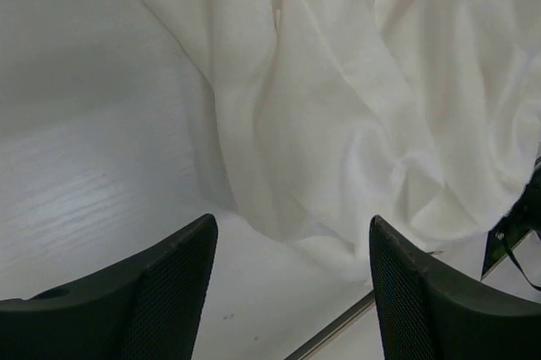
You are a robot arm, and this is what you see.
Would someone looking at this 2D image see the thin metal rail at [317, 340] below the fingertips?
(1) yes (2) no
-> 1
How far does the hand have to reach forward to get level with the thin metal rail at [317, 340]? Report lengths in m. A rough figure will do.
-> 0.03 meters
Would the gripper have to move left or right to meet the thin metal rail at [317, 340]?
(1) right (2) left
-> 1
